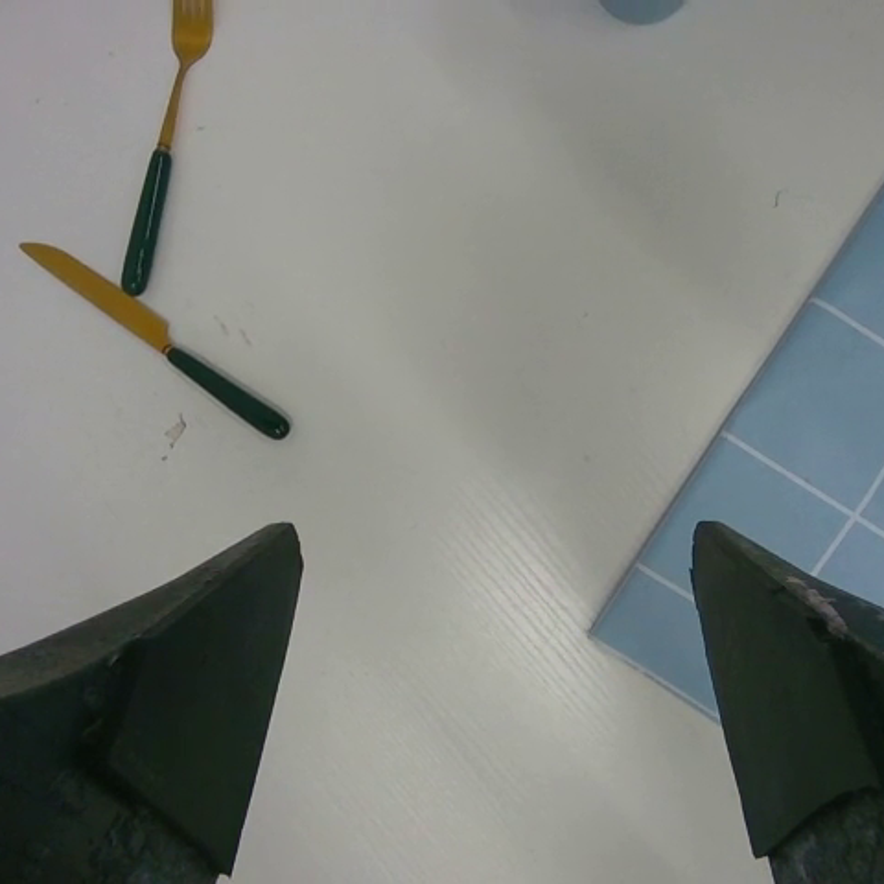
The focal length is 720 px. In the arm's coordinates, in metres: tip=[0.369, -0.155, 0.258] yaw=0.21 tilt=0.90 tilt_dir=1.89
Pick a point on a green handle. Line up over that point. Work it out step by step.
Green handle: at (244, 404)
Spot straight below the gripper: (556, 479)
Error right in the picture ≈ -0.173 m
Error up in the picture ≈ 0.042 m
Picture right, in the arm's axes = (cos(yaw), sin(yaw)) = (cos(0.21), sin(0.21)) = (0.978, 0.208)
Picture up, in the arm's axes = (-sin(yaw), cos(yaw)) = (-0.208, 0.978)
Move = error right × picture right + error up × picture up = -0.173 × (0.978, 0.208) + 0.042 × (-0.208, 0.978) = (-0.178, 0.005) m
New position = tip + move = (0.369, -0.155) + (-0.178, 0.005) = (0.191, -0.150) m
Distance to move = √((-0.178)² + 0.005²) = 0.178 m
Lined up before the move (within 0.02 m)? 0.178 ≥ 0.02, so no
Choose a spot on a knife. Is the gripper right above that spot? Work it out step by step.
Knife: at (142, 321)
Spot straight below the gripper: (556, 479)
Error right in the picture ≈ -0.236 m
Error up in the picture ≈ 0.091 m
Picture right, in the arm's axes = (cos(yaw), sin(yaw)) = (cos(0.21), sin(0.21)) = (0.978, 0.208)
Picture up, in the arm's axes = (-sin(yaw), cos(yaw)) = (-0.208, 0.978)
Move = error right × picture right + error up × picture up = -0.236 × (0.978, 0.208) + 0.091 × (-0.208, 0.978) = (-0.250, 0.040) m
New position = tip + move = (0.369, -0.155) + (-0.250, 0.040) = (0.119, -0.115) m
Distance to move = √((-0.250)² + 0.040²) = 0.253 m
Lined up (within 0.02 m)? 0.253 ≥ 0.02, so no
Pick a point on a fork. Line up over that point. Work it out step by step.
Fork: at (133, 277)
Spot straight below the gripper: (556, 479)
Error right in the picture ≈ -0.238 m
Error up in the picture ≈ 0.115 m
Picture right, in the arm's axes = (cos(yaw), sin(yaw)) = (cos(0.21), sin(0.21)) = (0.978, 0.208)
Picture up, in the arm's axes = (-sin(yaw), cos(yaw)) = (-0.208, 0.978)
Move = error right × picture right + error up × picture up = -0.238 × (0.978, 0.208) + 0.115 × (-0.208, 0.978) = (-0.257, 0.063) m
New position = tip + move = (0.369, -0.155) + (-0.257, 0.063) = (0.112, -0.092) m
Distance to move = √((-0.257)² + 0.063²) = 0.265 m
Lined up before the move (within 0.02 m)? 0.265 ≥ 0.02, so no
